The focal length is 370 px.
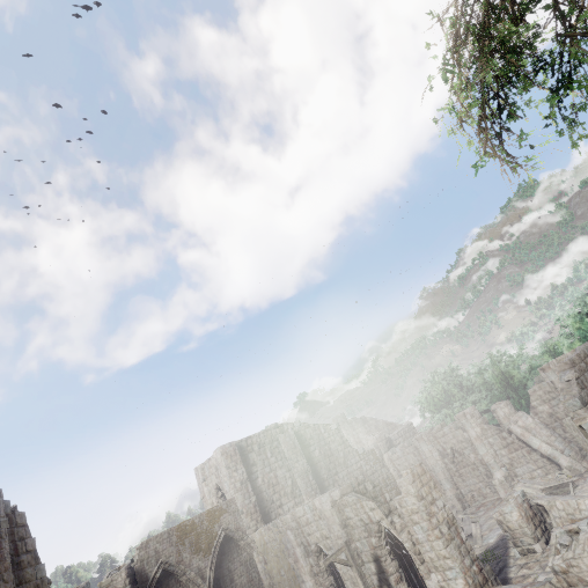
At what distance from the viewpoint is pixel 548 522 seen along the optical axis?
16.4m

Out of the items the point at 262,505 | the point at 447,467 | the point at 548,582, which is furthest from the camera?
the point at 447,467

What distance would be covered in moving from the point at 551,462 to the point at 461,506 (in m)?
7.93

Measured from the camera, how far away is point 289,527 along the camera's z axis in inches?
847

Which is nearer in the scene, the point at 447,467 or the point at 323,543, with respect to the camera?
the point at 323,543

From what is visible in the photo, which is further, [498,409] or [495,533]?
[498,409]

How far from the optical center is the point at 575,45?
198 cm

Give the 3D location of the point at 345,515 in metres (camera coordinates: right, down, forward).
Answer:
(2.57, 10.73, 17.78)

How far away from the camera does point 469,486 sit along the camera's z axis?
27833 millimetres

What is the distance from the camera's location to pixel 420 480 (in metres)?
14.6

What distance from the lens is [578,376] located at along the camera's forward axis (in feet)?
56.1

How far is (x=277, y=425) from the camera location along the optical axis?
1208 inches

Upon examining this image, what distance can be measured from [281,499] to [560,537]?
2010 cm

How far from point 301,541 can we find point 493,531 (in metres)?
10.9

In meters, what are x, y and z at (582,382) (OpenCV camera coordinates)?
(13.96, 4.32, 16.96)

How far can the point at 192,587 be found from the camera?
21628mm

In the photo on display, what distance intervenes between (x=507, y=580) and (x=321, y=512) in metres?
8.40

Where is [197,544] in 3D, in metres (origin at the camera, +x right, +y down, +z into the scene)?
(-5.70, 15.17, 22.86)

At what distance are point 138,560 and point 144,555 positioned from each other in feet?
1.21

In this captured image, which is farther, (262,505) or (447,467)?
(447,467)

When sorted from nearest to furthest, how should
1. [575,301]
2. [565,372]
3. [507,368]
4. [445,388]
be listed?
[565,372] < [507,368] < [445,388] < [575,301]

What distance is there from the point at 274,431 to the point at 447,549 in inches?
731

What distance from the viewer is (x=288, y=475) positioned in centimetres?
2864
